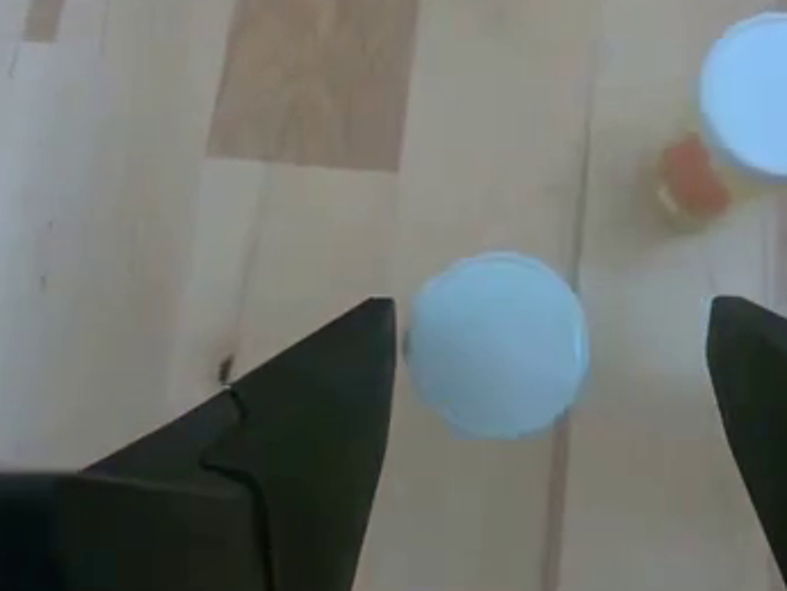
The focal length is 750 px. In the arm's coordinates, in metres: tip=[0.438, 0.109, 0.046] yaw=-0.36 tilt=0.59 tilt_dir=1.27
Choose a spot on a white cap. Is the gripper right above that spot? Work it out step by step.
White cap: pixel (498, 327)
Spot straight below the gripper: (558, 324)
Offset right in the image ≈ -0.008 m
Offset up in the image ≈ -0.001 m
Image right, in the arm's axes = (cos(yaw), sin(yaw)) = (cos(-0.36), sin(-0.36)) = (0.936, -0.352)
Image up, in the arm's axes = (-sin(yaw), cos(yaw)) = (0.352, 0.936)
Move = offset right · image right + offset up · image up = -0.008 · (0.936, -0.352) + (-0.001) · (0.352, 0.936) = (-0.008, 0.002) m
New position = tip + move = (0.438, 0.109) + (-0.008, 0.002) = (0.430, 0.111) m
Length of the move = √((-0.008)² + 0.002²) = 0.008 m
Lined up (within 0.02 m)? 0.008 < 0.02, so yes
